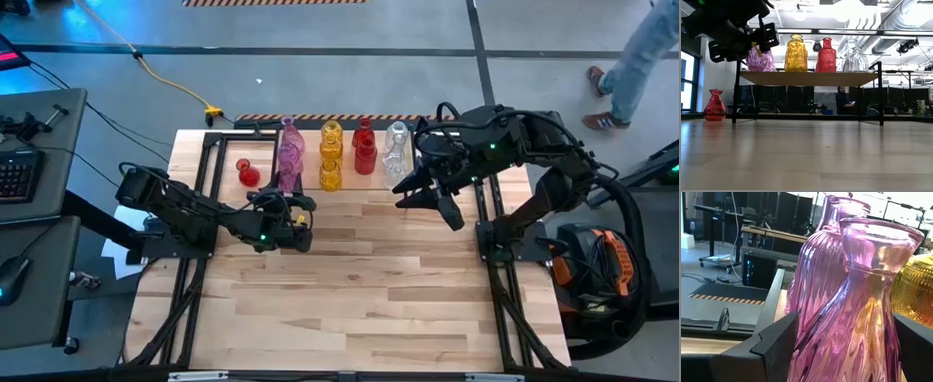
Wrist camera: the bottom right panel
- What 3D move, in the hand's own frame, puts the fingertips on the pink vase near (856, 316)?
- 0.3 cm to the right, 1.4 cm up, 2.0 cm back
